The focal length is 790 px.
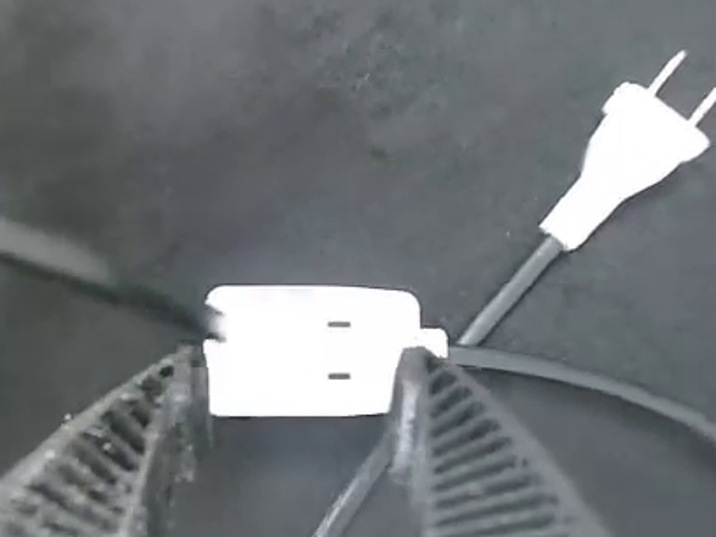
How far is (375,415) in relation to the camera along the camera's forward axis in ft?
0.65

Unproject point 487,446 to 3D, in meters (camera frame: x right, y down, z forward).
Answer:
(0.017, 0.024, 0.109)

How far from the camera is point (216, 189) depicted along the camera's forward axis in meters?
0.20

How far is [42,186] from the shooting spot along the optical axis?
0.650ft

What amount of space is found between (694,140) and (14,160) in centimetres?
17.1

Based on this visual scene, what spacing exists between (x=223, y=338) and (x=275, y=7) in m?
0.10

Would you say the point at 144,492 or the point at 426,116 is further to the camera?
the point at 426,116

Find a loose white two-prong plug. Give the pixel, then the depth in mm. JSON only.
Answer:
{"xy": [636, 144], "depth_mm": 202}

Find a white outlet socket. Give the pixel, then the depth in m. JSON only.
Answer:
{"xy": [303, 350], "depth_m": 0.164}

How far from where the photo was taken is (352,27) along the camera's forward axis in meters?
0.21

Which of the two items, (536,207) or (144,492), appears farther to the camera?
(536,207)

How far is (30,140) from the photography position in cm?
19.9

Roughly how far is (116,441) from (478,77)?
0.14 m

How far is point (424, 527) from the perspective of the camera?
0.09 meters

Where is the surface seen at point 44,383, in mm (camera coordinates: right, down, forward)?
(-78, 29, 191)

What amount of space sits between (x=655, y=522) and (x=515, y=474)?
11.6 cm

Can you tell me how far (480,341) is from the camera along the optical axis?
7.94 inches

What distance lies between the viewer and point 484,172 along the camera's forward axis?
0.682 ft
